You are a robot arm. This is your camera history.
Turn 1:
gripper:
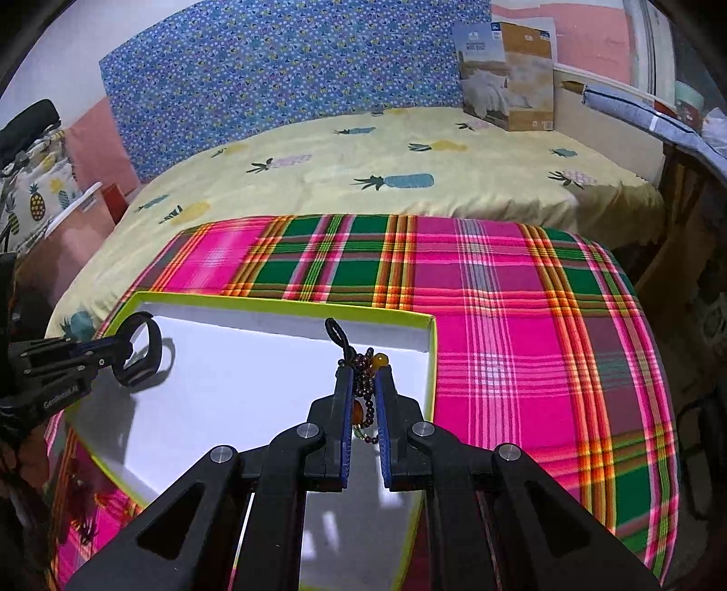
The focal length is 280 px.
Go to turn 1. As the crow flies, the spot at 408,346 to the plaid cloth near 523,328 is 0.087m.
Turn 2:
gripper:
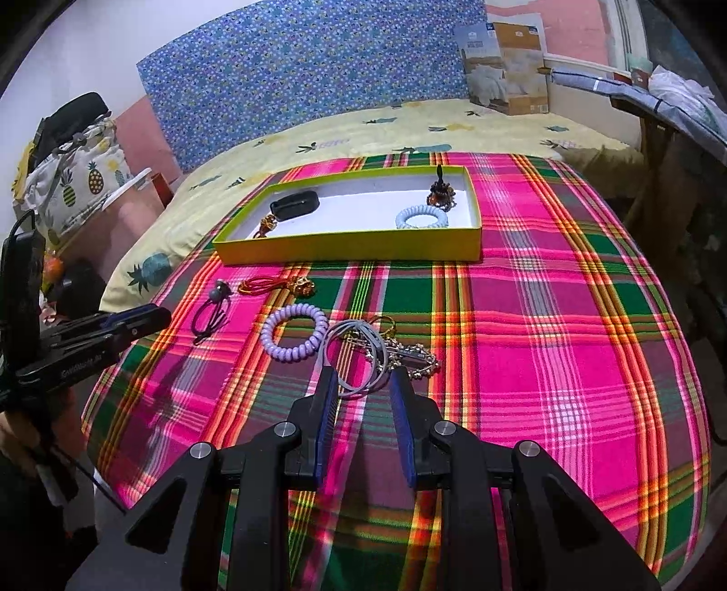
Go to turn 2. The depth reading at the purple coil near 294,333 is 0.209m.
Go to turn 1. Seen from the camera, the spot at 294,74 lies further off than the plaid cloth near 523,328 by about 0.723m.
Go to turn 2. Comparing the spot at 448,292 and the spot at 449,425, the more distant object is the spot at 448,292.
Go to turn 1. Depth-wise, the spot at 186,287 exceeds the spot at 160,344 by 0.077m.
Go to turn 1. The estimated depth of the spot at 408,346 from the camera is 0.173m.
